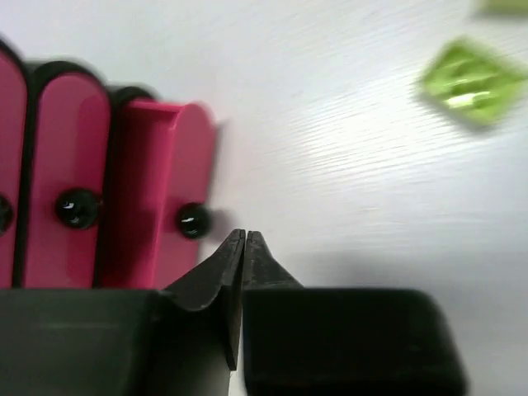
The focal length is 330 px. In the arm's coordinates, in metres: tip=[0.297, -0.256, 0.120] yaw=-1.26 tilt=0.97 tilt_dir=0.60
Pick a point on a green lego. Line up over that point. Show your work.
Green lego: pixel (479, 84)
Spot straight below the gripper: (306, 226)
Error right in the picture ~ 0.111 m
Error up in the picture ~ 0.086 m
Picture right, in the arm's axes = (cos(yaw), sin(yaw)) = (cos(-1.26), sin(-1.26)) = (0.306, -0.952)
Picture up, in the arm's axes = (-sin(yaw), cos(yaw)) = (0.952, 0.306)
Move = error right * picture right + error up * picture up = 0.111 * (0.306, -0.952) + 0.086 * (0.952, 0.306) = (0.116, -0.079) m
New position = tip + move = (0.297, -0.256) + (0.116, -0.079) = (0.413, -0.335) m
Length of the move = sqrt(0.116**2 + (-0.079)**2) = 0.140 m
Lined up to begin with (within 0.02 m)? 0.140 >= 0.02, so no
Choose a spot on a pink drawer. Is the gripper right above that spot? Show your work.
Pink drawer: pixel (175, 181)
Spot straight below the gripper: (306, 226)
Error right in the picture ~ -0.090 m
Error up in the picture ~ 0.033 m
Picture right, in the arm's axes = (cos(yaw), sin(yaw)) = (cos(-1.26), sin(-1.26)) = (0.306, -0.952)
Picture up, in the arm's axes = (-sin(yaw), cos(yaw)) = (0.952, 0.306)
Move = error right * picture right + error up * picture up = -0.090 * (0.306, -0.952) + 0.033 * (0.952, 0.306) = (0.004, 0.096) m
New position = tip + move = (0.297, -0.256) + (0.004, 0.096) = (0.301, -0.160) m
Length of the move = sqrt(0.004**2 + 0.096**2) = 0.096 m
Lined up (within 0.02 m)? 0.096 >= 0.02, so no
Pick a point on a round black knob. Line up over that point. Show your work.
Round black knob: pixel (193, 219)
Spot straight below the gripper: (306, 226)
Error right in the picture ~ -0.078 m
Error up in the picture ~ 0.005 m
Picture right, in the arm's axes = (cos(yaw), sin(yaw)) = (cos(-1.26), sin(-1.26)) = (0.306, -0.952)
Picture up, in the arm's axes = (-sin(yaw), cos(yaw)) = (0.952, 0.306)
Move = error right * picture right + error up * picture up = -0.078 * (0.306, -0.952) + 0.005 * (0.952, 0.306) = (-0.019, 0.076) m
New position = tip + move = (0.297, -0.256) + (-0.019, 0.076) = (0.278, -0.180) m
Length of the move = sqrt((-0.019)**2 + 0.076**2) = 0.078 m
Lined up to begin with (within 0.02 m)? 0.078 >= 0.02, so no
